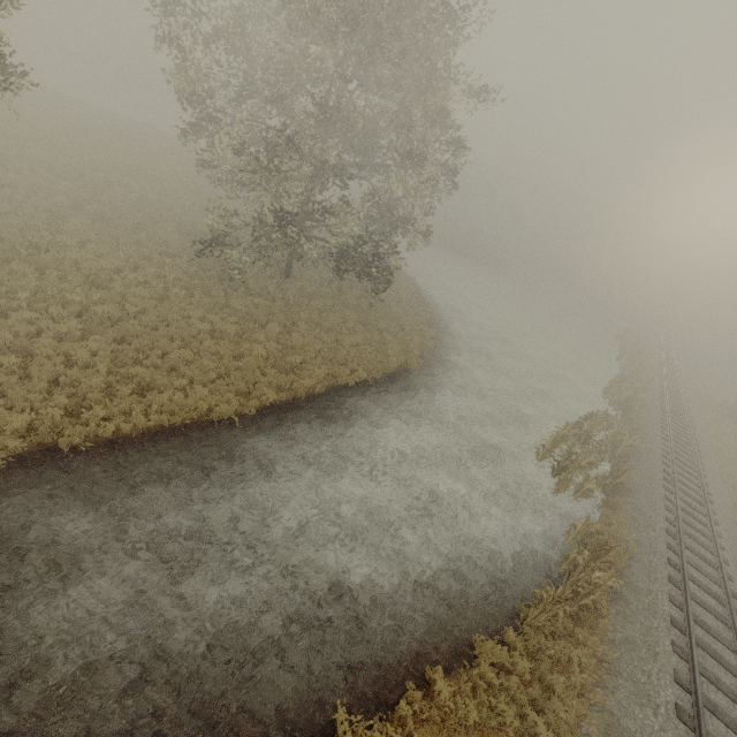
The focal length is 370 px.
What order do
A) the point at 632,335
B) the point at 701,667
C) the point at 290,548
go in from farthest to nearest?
the point at 632,335 > the point at 701,667 > the point at 290,548

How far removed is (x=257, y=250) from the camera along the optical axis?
17.0 meters

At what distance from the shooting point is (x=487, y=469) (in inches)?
612

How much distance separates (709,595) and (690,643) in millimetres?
3409

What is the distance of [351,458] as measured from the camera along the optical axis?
13.0 m

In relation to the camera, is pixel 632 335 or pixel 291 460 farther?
pixel 632 335

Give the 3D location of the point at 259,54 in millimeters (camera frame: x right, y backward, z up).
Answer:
(-5509, -18656, 15887)

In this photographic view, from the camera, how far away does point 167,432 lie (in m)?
10.9

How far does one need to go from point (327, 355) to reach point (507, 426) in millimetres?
9983

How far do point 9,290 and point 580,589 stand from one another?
2051 centimetres

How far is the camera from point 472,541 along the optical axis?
12.0 metres

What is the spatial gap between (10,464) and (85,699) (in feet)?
17.8

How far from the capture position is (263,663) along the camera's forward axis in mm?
7430

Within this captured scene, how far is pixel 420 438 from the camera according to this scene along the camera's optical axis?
15500 mm

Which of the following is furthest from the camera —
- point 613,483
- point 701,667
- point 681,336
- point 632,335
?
point 681,336

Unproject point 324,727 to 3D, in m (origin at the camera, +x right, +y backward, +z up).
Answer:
(-0.84, -6.95, -6.77)

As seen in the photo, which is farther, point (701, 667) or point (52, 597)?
point (701, 667)

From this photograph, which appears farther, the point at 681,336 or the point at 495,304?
the point at 681,336
